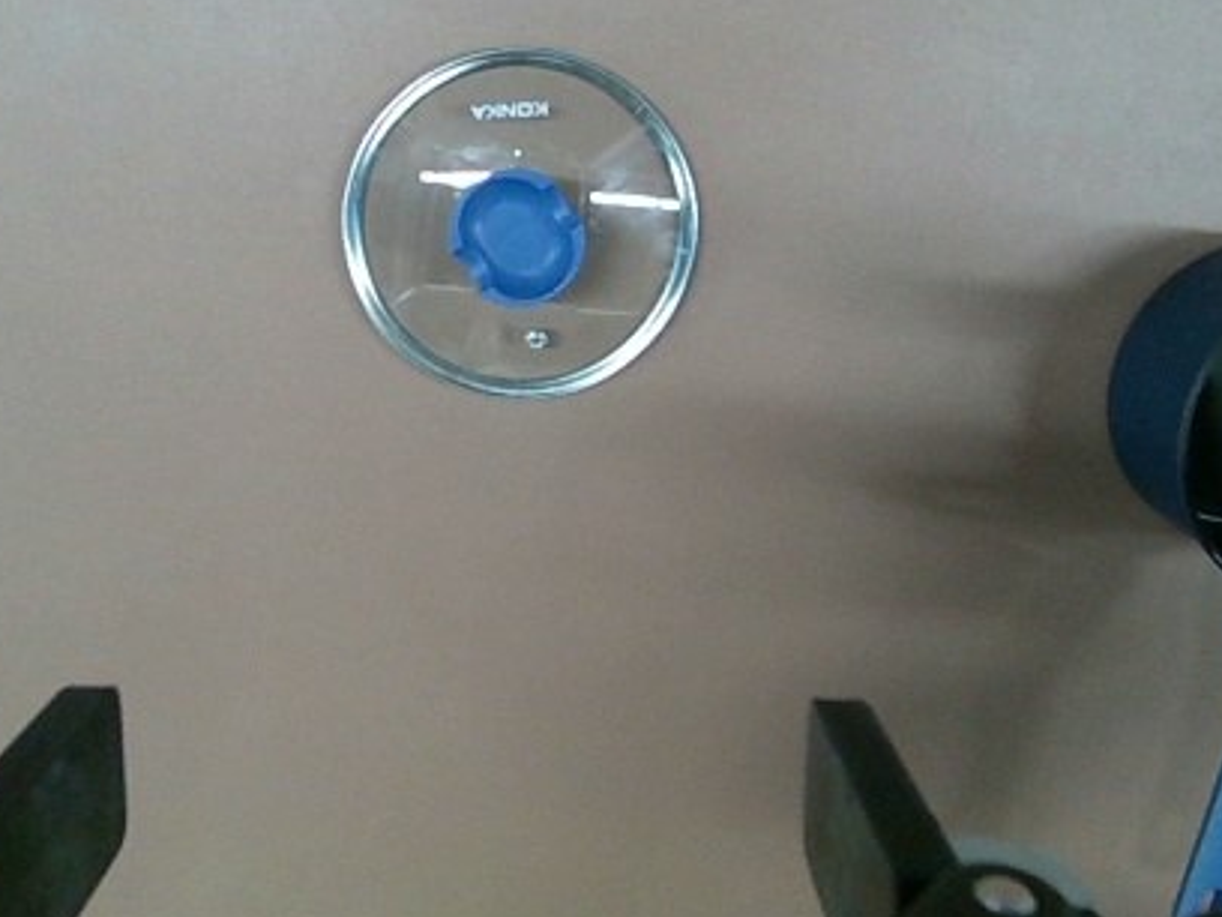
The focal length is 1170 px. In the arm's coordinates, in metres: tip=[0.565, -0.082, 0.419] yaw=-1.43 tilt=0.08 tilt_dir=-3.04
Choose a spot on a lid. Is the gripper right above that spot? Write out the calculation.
Lid: pixel (522, 226)
Going straight down, the gripper lands at: (521, 307)
Gap right in the picture ≈ 0.002 m
Gap up in the picture ≈ 0.045 m
Picture right, in the arm's axes = (cos(yaw), sin(yaw)) = (cos(-1.43), sin(-1.43)) = (0.140, -0.990)
Picture up, in the arm's axes = (-sin(yaw), cos(yaw)) = (0.990, 0.140)
Move = gap right × picture right + gap up × picture up = 0.002 × (0.140, -0.990) + 0.045 × (0.990, 0.140) = (0.045, 0.004) m
New position = tip + move = (0.565, -0.082) + (0.045, 0.004) = (0.610, -0.078) m
Distance to move = √(0.045² + 0.004²) = 0.045 m
Lined up (within 0.02 m)? 0.045 ≥ 0.02, so no
